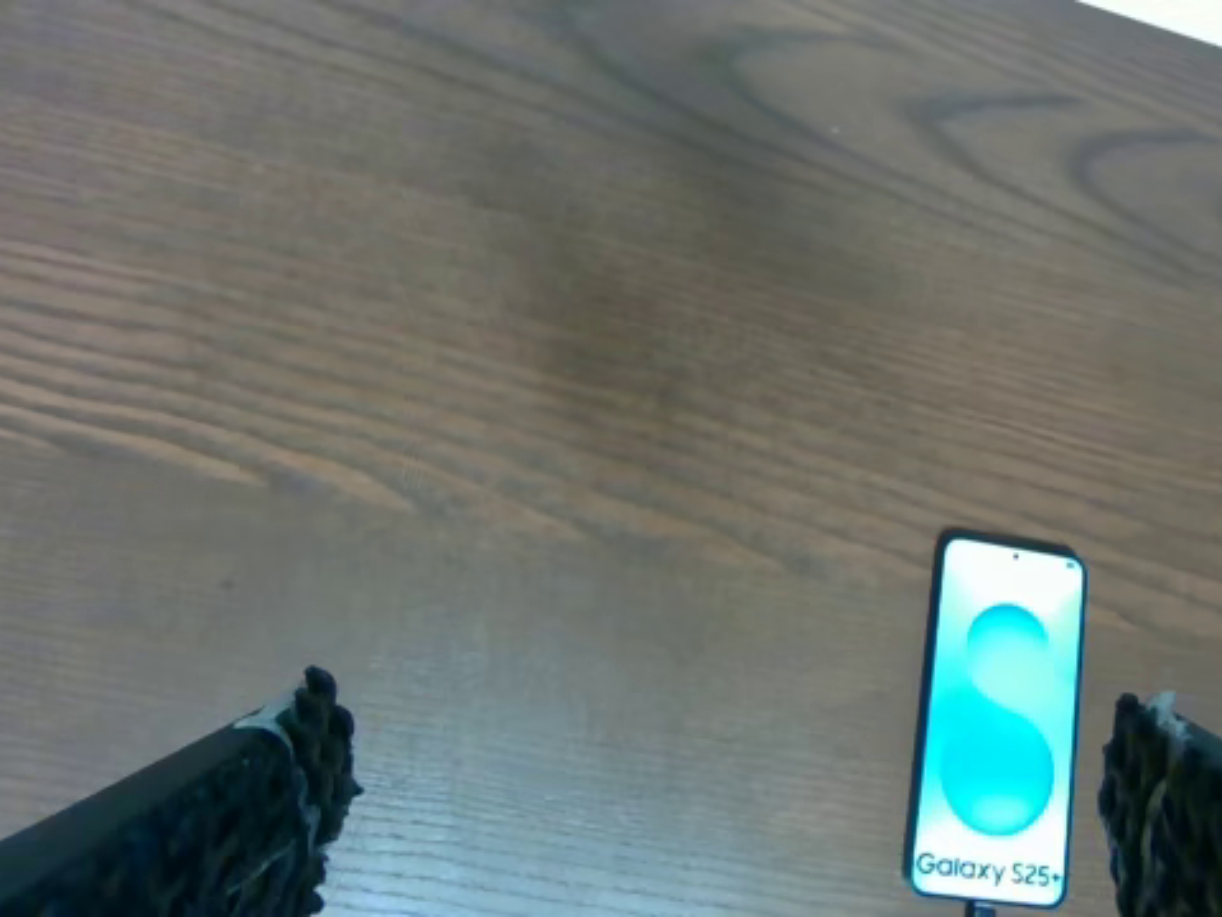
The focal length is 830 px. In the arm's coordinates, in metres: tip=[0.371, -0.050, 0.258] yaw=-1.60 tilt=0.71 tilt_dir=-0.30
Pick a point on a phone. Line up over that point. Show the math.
Phone: pixel (996, 737)
Where the gripper would land: (587, 676)
Error right in the image ≈ 0.185 m
Error up in the image ≈ -0.028 m
Image right, in the arm's axes = (cos(yaw), sin(yaw)) = (cos(-1.60), sin(-1.60)) = (-0.029, -1.000)
Image up, in the arm's axes = (-sin(yaw), cos(yaw)) = (1.000, -0.029)
Move = error right × image right + error up × image up = 0.185 × (-0.029, -1.000) + (-0.028) × (1.000, -0.029) = (-0.033, -0.184) m
New position = tip + move = (0.371, -0.050) + (-0.033, -0.184) = (0.338, -0.234) m
Distance to move = √((-0.033)² + (-0.184)²) = 0.187 m
Lined up before moving (within 0.02 m)? 0.187 ≥ 0.02, so no
